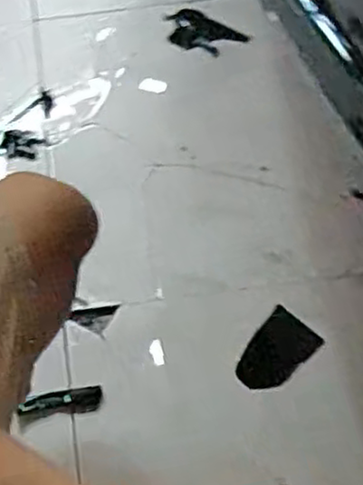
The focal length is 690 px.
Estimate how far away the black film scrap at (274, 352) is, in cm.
79.9
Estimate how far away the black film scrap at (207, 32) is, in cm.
119.1
